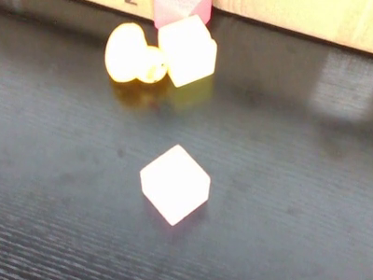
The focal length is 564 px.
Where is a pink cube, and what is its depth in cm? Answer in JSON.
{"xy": [174, 184], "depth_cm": 39.7}
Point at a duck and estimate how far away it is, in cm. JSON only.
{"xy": [128, 55], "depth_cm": 45.2}
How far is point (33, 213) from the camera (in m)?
0.41
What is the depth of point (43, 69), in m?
0.48
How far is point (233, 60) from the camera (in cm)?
49.1
